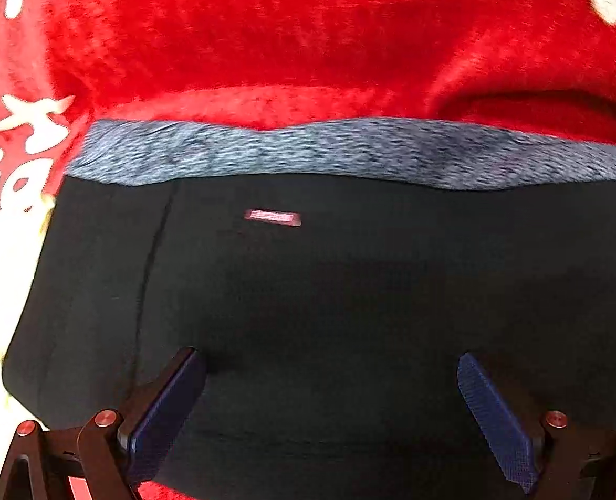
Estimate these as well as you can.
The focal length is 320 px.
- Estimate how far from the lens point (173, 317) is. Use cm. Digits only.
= 13.8
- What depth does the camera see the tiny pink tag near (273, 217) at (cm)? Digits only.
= 14.7
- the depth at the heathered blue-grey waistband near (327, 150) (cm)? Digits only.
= 14.8
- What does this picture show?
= A black garment with a blue-grey band along its top edge lies on a red plush fabric, with two gripper fingers at the bottom of the view.
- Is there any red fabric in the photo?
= Yes, there is.
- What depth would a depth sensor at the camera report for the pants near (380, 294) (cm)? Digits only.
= 12.8
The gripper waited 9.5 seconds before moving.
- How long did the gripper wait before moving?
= It waited 9.5 seconds.
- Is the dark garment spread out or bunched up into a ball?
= It is spread out mostly flat.
